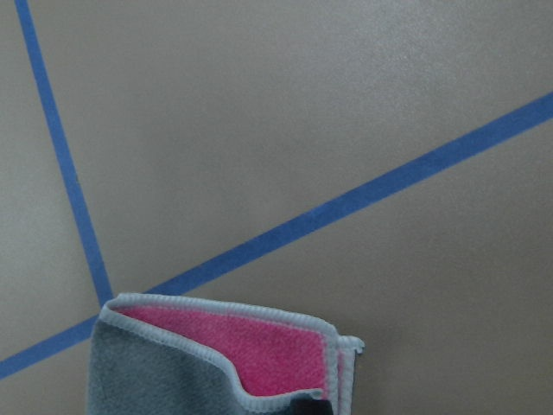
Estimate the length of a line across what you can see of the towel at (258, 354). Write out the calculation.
True size ≈ 12.8 cm
Opposite edges: (91, 354), (359, 354)
Apparent size = 359 − 91 = 268 px
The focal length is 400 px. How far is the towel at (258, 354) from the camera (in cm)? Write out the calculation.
Depth = focal length × true size / apparent size = 400 × 12.8 / 268 = 19.1 cm
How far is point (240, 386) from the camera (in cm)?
17.0
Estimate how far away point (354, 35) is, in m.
0.198
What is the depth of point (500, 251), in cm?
16.4
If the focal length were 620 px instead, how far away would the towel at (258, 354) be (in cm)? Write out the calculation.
Depth = focal length × true size / apparent size = 620 × 12.8 / 268 = 29.6 cm
